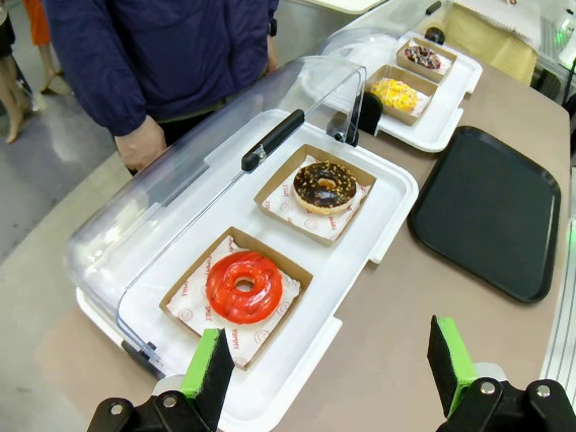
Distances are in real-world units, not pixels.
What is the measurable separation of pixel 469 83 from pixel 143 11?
725 millimetres

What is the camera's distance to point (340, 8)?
1.03 meters

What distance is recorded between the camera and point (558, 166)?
664 millimetres

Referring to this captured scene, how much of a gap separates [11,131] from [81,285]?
7.508ft

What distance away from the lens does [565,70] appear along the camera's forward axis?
1246 millimetres

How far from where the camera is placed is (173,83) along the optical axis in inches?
23.97

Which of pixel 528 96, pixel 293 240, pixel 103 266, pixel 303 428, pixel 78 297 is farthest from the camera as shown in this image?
pixel 528 96

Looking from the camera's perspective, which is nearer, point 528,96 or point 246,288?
point 246,288

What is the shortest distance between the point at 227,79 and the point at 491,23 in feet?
4.58

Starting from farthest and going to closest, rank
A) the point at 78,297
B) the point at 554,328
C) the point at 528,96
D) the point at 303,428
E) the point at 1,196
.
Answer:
the point at 1,196 → the point at 528,96 → the point at 554,328 → the point at 78,297 → the point at 303,428

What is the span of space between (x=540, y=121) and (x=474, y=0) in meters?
1.08

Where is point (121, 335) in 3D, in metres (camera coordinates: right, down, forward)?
(-0.198, 0.139, 0.388)

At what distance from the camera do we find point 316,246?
50.1cm

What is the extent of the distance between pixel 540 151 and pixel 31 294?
1855 millimetres

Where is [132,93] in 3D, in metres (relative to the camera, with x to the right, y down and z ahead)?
(-0.252, -0.197, 0.536)

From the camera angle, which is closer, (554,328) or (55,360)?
(55,360)

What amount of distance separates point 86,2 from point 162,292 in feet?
1.41

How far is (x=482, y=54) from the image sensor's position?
1493 mm

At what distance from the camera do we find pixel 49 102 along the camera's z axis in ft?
6.72

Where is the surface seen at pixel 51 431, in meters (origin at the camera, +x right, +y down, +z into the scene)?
(-0.877, 0.780, 0.975)

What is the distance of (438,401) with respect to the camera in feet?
1.26

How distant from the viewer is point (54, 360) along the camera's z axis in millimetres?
384
